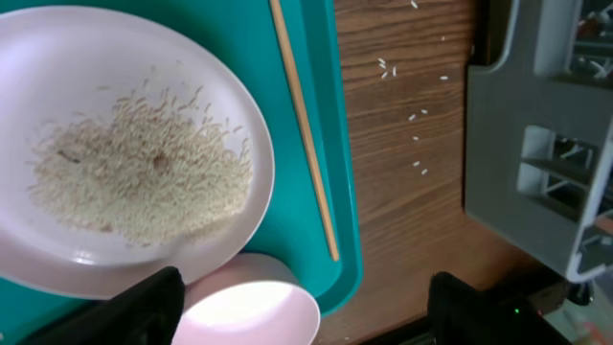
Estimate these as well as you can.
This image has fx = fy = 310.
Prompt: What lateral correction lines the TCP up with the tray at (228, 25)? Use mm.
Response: left 46

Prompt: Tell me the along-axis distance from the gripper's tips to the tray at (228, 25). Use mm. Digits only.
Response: 132

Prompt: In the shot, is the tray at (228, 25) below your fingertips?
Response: no

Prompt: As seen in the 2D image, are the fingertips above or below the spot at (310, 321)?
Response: above

